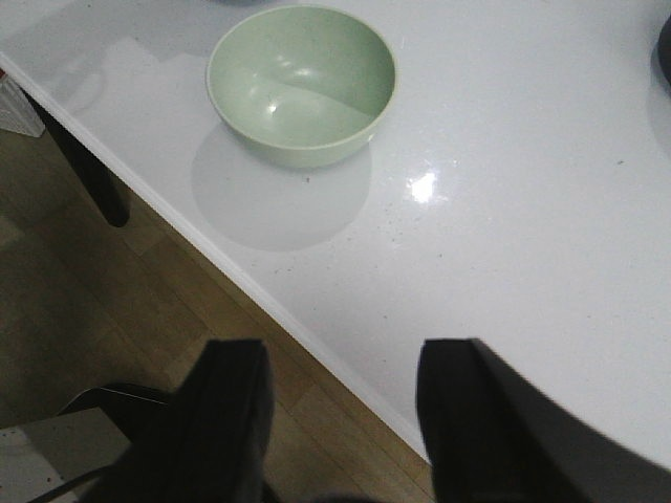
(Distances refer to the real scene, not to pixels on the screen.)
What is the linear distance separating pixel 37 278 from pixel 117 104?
0.932 m

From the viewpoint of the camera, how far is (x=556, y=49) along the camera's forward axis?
17.74 inches

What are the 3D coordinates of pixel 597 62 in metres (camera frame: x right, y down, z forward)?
(0.226, -0.151, 0.445)

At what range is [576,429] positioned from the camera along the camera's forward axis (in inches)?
3.06

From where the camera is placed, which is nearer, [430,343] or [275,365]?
[430,343]

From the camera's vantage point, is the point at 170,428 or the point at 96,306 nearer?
the point at 170,428

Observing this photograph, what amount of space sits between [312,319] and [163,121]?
0.665ft

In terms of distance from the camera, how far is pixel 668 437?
31.2 cm

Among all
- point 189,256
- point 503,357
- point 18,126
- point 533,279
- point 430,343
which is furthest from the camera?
point 18,126

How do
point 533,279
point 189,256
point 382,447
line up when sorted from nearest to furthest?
1. point 533,279
2. point 382,447
3. point 189,256

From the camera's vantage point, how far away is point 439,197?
1.257ft

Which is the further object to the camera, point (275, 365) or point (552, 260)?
point (275, 365)

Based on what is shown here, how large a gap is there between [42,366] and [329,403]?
23.96 inches

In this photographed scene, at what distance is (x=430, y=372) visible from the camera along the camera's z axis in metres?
0.101

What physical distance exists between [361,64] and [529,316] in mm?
222

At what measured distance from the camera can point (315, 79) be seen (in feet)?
1.396

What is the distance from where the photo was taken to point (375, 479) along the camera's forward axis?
1.006 metres

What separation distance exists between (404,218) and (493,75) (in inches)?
6.30

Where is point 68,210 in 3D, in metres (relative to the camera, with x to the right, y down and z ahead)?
(-0.638, -0.071, 1.260)

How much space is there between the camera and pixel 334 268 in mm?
356

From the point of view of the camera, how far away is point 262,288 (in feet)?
1.145

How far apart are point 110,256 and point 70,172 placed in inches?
10.57

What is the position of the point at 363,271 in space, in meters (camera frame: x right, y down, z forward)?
(0.021, 0.022, 0.356)
